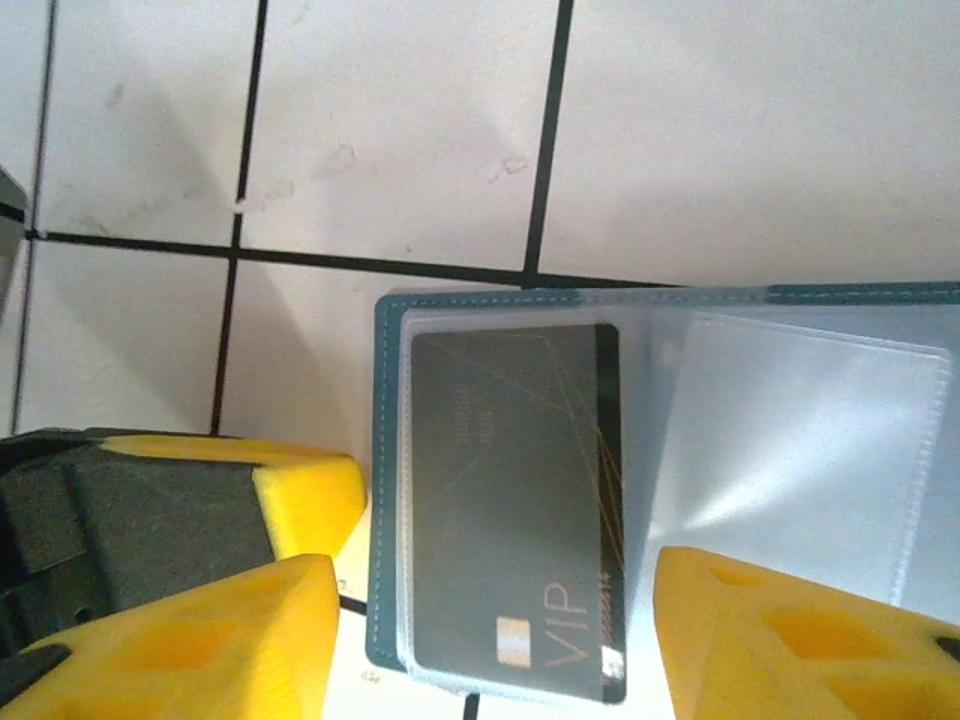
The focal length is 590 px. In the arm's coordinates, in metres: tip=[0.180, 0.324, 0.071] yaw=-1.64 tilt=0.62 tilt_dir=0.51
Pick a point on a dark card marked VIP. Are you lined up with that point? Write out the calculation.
Dark card marked VIP: pixel (510, 495)
Where the gripper would land, going straight down: (569, 519)
Offset right in the picture: about -0.014 m
Offset up in the picture: about 0.006 m
Picture right, in the arm's axes = (cos(yaw), sin(yaw)) = (cos(-1.64), sin(-1.64)) = (-0.069, -0.998)
Picture up, in the arm's axes = (-sin(yaw), cos(yaw)) = (0.998, -0.069)
Move = offset right * picture right + offset up * picture up = -0.014 * (-0.069, -0.998) + 0.006 * (0.998, -0.069) = (0.007, 0.014) m
Goal = tip + move = (0.180, 0.324) + (0.007, 0.014) = (0.187, 0.338) m
Distance to move = sqrt(0.007^2 + 0.014^2) = 0.016 m
Lined up (within 0.02 m)? 0.016 < 0.02, so yes
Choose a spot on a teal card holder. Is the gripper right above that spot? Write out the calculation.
Teal card holder: pixel (387, 450)
Where the gripper would land, going straight down: (569, 519)
Offset right in the picture: about -0.050 m
Offset up in the picture: about 0.016 m
Picture right, in the arm's axes = (cos(yaw), sin(yaw)) = (cos(-1.64), sin(-1.64)) = (-0.069, -0.998)
Picture up, in the arm's axes = (-sin(yaw), cos(yaw)) = (0.998, -0.069)
Move = offset right * picture right + offset up * picture up = -0.050 * (-0.069, -0.998) + 0.016 * (0.998, -0.069) = (0.019, 0.049) m
Goal = tip + move = (0.180, 0.324) + (0.019, 0.049) = (0.199, 0.373) m
Distance to move = sqrt(0.019^2 + 0.049^2) = 0.053 m
Lined up (within 0.02 m)? 0.053 >= 0.02, so no
